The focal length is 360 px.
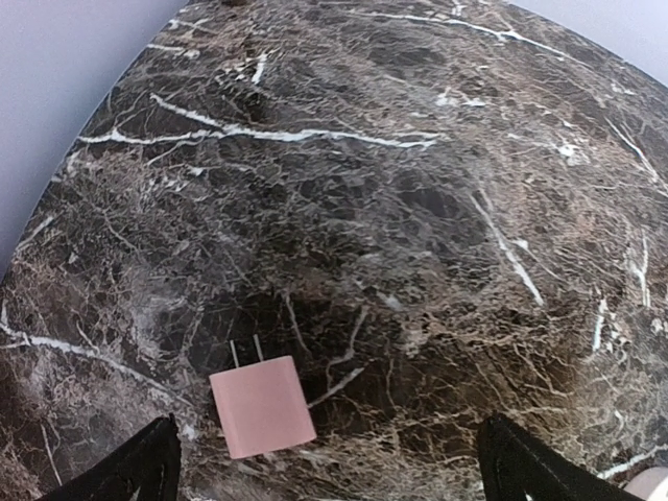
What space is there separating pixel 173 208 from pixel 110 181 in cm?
6.3

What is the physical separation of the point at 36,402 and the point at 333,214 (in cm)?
23.2

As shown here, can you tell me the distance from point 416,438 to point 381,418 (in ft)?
0.076

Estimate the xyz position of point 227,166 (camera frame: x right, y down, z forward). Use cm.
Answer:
(-6.5, -5.7, 22.7)

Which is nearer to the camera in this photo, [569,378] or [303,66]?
[569,378]

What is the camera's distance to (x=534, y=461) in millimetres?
63

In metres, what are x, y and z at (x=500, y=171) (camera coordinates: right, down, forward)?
(0.126, -0.058, 0.232)

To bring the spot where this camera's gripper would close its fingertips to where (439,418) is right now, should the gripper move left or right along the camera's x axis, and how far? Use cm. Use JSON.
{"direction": "right", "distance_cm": 6.0}

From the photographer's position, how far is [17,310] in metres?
0.186

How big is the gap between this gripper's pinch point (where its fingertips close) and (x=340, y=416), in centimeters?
8.7

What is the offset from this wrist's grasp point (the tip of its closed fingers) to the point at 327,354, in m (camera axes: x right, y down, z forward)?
(-0.001, 0.000, 0.093)

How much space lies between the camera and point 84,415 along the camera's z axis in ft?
0.542

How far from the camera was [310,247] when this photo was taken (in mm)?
207

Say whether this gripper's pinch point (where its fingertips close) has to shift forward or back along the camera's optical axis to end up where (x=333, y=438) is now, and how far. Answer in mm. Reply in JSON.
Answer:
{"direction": "forward", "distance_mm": 77}

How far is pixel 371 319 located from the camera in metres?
0.193

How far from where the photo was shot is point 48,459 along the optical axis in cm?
15.2

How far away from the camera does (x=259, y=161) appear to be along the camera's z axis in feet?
0.751

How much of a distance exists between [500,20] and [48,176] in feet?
1.576

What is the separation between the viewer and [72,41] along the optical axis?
23.5 cm

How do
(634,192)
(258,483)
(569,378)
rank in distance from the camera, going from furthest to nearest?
(634,192) → (569,378) → (258,483)

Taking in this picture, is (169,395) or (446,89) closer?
(169,395)

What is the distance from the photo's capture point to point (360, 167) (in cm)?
22.8

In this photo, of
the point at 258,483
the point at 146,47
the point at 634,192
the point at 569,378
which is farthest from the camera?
the point at 146,47

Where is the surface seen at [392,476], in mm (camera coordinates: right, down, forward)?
(36, 118, 161)

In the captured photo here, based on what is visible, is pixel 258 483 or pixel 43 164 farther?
pixel 43 164

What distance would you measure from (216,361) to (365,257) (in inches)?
4.04

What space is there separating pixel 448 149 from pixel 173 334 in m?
0.215
